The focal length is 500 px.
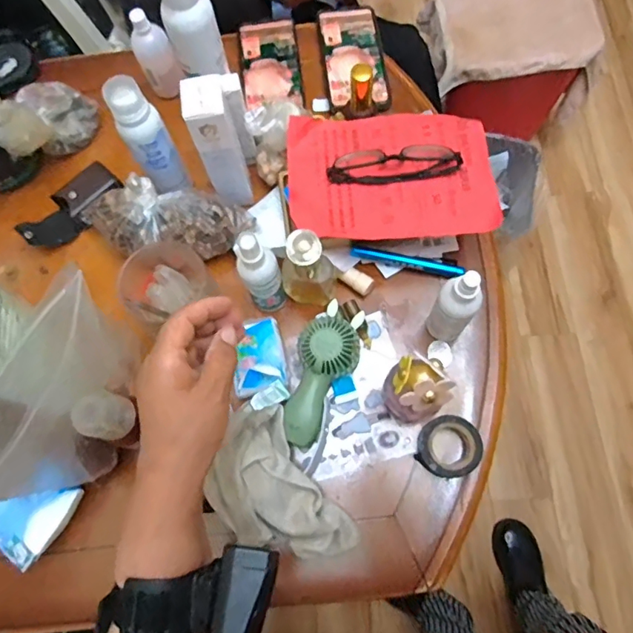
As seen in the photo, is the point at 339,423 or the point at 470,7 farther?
the point at 470,7

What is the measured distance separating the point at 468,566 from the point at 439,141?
38.27 inches

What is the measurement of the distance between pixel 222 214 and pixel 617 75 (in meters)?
1.50

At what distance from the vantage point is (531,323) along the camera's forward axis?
1.27m

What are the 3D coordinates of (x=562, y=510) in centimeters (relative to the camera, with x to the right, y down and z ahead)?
(55.9, 44.0, 112.9)

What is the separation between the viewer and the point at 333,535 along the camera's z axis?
1.496 feet

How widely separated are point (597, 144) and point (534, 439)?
0.86 m

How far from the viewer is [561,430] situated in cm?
118.1

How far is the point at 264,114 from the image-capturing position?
51.8 centimetres

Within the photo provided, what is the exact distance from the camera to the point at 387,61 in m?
0.64

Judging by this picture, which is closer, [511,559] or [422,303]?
[422,303]

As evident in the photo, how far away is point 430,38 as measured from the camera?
1.17m

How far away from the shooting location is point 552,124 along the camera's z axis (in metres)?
1.38

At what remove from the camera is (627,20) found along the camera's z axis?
5.071 feet

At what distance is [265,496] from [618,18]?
72.60 inches

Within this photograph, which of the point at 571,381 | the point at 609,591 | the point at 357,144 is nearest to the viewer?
the point at 357,144

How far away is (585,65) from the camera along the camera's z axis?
1.11 metres

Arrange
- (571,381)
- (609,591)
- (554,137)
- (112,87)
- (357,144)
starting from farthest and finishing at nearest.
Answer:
(554,137), (571,381), (609,591), (357,144), (112,87)

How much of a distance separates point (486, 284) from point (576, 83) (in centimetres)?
95.9

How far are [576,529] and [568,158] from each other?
0.98 meters

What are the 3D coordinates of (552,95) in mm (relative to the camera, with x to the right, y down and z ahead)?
(621, -580, 1308)

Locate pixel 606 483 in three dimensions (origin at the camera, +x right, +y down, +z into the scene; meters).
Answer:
(0.668, 0.385, 1.144)

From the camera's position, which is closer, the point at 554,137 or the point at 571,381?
the point at 571,381
